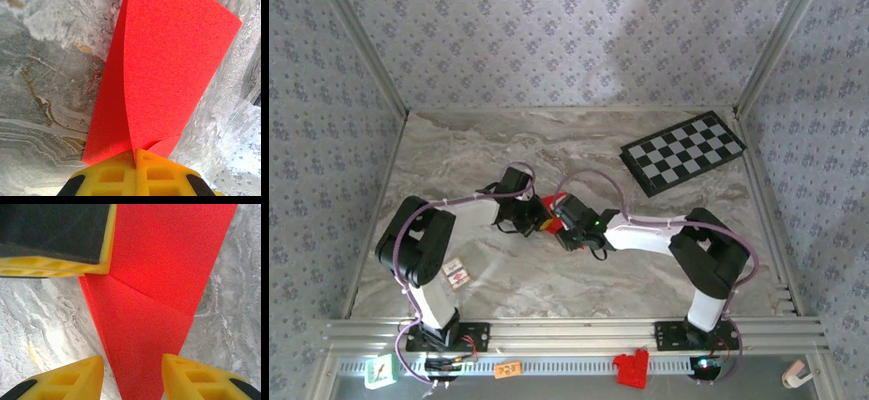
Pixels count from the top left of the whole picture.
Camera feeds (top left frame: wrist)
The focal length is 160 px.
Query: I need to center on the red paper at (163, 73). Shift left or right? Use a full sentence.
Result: Relative to the end effector, the red paper at (163, 73) falls on the right.
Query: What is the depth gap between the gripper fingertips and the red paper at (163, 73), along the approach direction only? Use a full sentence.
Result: The forward offset of the red paper at (163, 73) from the gripper's fingertips along the gripper's pointing direction is 0.7 inches.
